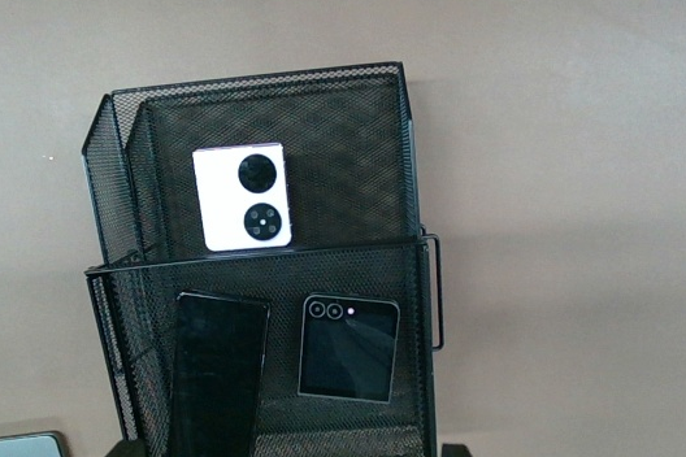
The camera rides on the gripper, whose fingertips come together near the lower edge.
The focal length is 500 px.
Input: For the next grasp on the black flip phone at pixel (x=221, y=329), shift left or shift right?
Output: Left
Input: Is the gripper going to be short of the black flip phone at pixel (x=221, y=329) even after moving 18 inches in the direction it points?
Output: No
